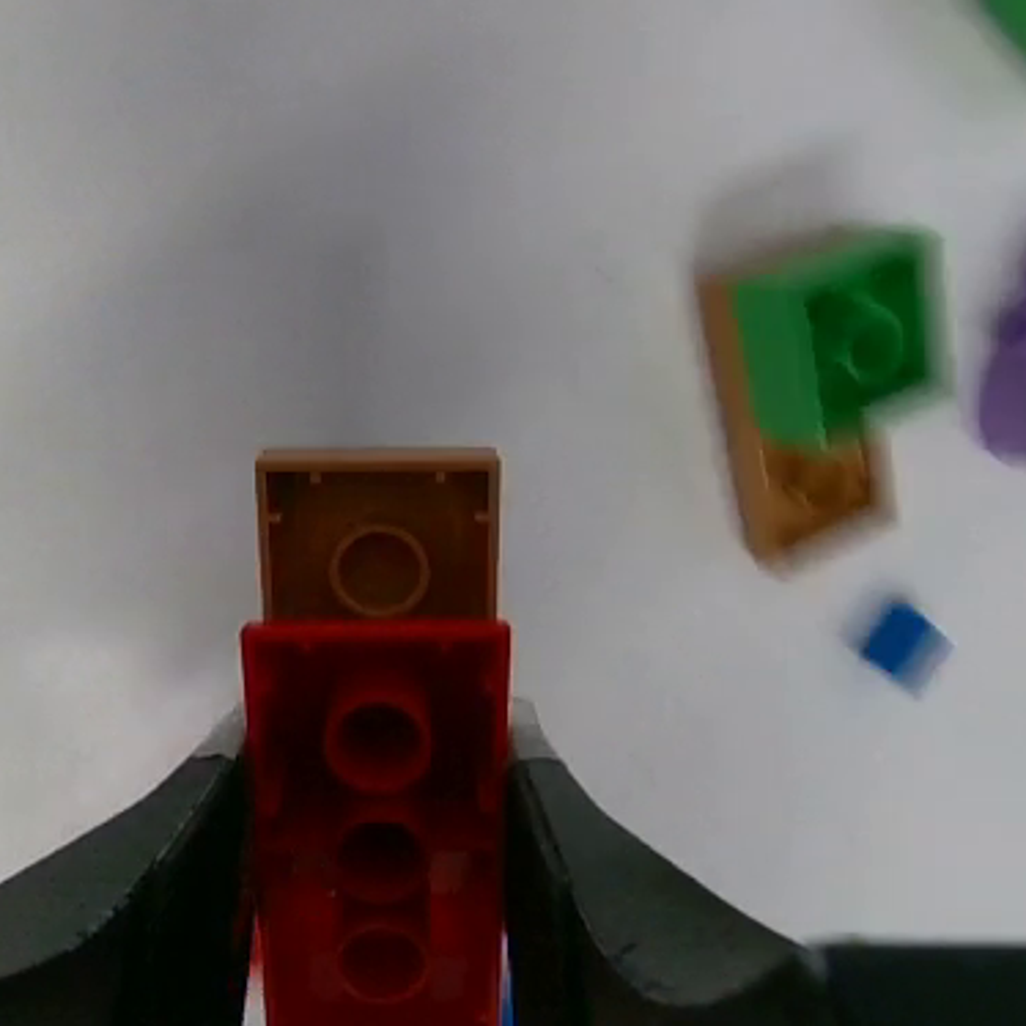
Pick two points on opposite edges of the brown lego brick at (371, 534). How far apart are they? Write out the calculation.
Actual span ≈ 3.0 cm
Edge pixels: (261, 534), (497, 534)
Span in the image = 497 - 261 = 236 px
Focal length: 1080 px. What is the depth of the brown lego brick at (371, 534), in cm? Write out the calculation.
Distance = focal length · actual span / span in the image = 1080 · 3.0 / 236 = 13.7 cm
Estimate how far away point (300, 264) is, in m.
0.179
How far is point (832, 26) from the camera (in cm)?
20.0
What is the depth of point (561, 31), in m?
0.182
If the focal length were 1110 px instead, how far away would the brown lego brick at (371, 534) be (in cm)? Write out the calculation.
Distance = focal length · actual span / span in the image = 1110 · 3.0 / 236 = 14.1 cm
